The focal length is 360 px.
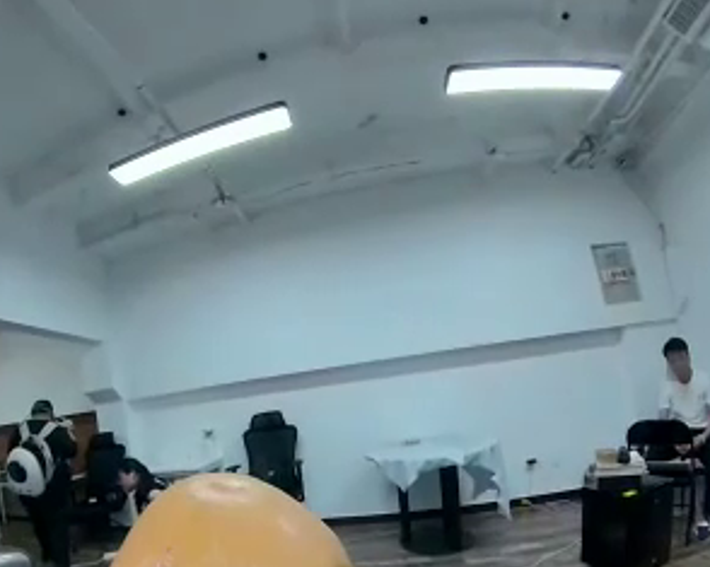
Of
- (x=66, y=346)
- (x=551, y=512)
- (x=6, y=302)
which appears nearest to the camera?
(x=6, y=302)

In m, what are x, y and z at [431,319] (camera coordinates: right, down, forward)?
(0.706, 0.318, 3.561)

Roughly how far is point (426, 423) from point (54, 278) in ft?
12.620

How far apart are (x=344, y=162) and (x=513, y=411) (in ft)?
8.988

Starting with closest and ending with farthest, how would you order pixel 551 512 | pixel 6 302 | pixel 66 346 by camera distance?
1. pixel 6 302
2. pixel 551 512
3. pixel 66 346

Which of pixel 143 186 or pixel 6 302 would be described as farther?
pixel 143 186

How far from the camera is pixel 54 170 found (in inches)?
103.63

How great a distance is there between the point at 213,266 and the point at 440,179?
2465 millimetres

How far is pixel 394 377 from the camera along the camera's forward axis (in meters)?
3.449

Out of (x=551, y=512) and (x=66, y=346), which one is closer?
(x=551, y=512)

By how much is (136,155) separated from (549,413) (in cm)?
398.8

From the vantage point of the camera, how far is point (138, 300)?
3.700 meters

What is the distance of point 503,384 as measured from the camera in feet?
11.229

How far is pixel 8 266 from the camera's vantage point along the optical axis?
2279mm

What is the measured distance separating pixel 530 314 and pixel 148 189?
379.1cm

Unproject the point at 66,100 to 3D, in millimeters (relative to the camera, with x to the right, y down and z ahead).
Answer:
(-1949, -1542, 2200)

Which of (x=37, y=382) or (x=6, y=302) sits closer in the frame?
(x=6, y=302)

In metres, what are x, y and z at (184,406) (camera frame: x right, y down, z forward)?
(-1.745, 1.240, 3.388)

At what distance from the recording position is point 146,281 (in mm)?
3759

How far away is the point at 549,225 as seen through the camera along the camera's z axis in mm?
3794

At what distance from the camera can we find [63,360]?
3566mm

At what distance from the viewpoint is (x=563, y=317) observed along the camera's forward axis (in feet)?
11.643

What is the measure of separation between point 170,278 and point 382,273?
224.4 cm
